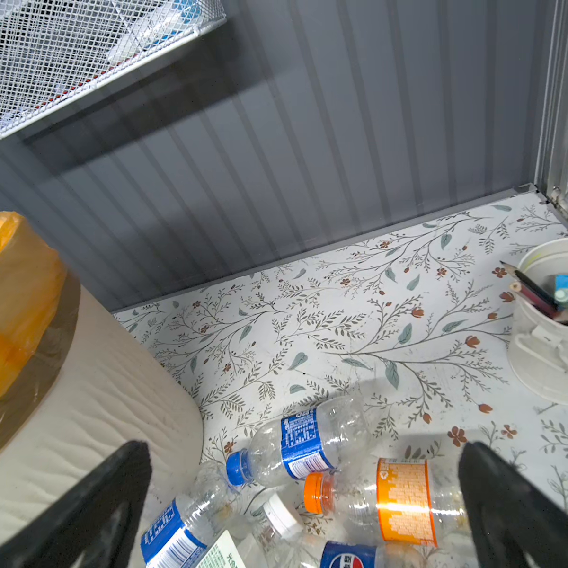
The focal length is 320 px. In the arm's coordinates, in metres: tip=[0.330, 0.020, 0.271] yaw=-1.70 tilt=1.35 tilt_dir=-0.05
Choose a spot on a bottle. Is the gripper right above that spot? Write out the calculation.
Bottle: at (301, 444)
Where the gripper would land: below the image
Gap right in the image: about -0.075 m
Gap up in the image: about 0.097 m
Image right, in the arm's axes = (cos(yaw), sin(yaw)) = (cos(-1.70), sin(-1.70)) = (-0.129, -0.992)
Image up, in the arm's axes = (-sin(yaw), cos(yaw)) = (0.992, -0.129)
Move = gap right * image right + gap up * image up = -0.075 * (-0.129, -0.992) + 0.097 * (0.992, -0.129) = (0.106, 0.062) m
New position = tip + move = (0.330, 0.020) + (0.106, 0.062) = (0.436, 0.082) m
Distance to move = sqrt(0.106^2 + 0.062^2) = 0.123 m
Lined up (within 0.02 m)? 0.123 >= 0.02, so no
